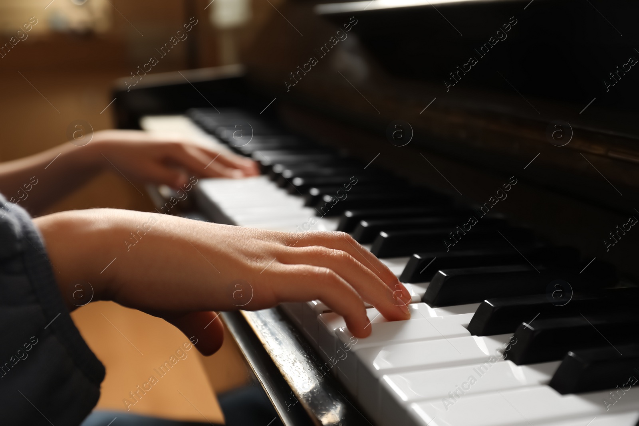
Give your best guess for how wide the black piano key at (500, 283) is.
Answer: 0.013 m
From the camera, how far is the black piano key at (500, 283)?
Answer: 0.359 m
